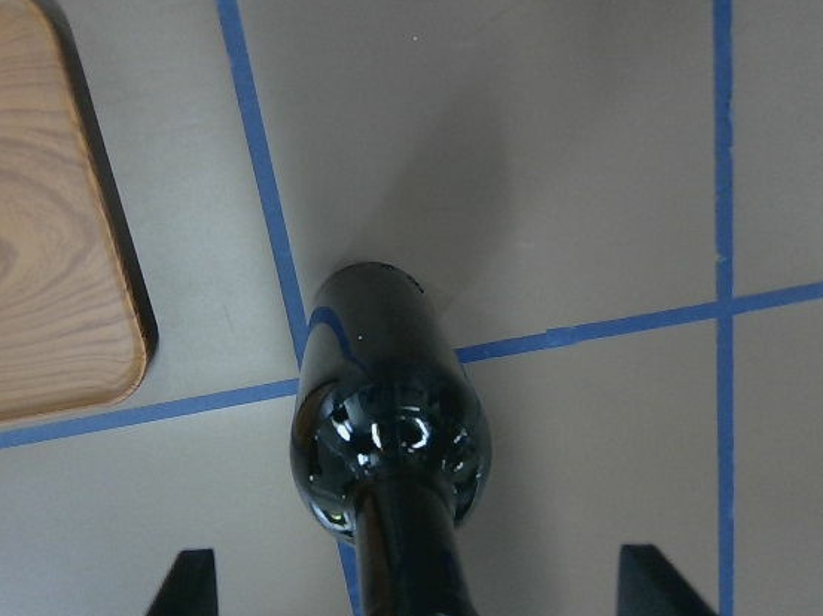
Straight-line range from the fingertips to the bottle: two inches.
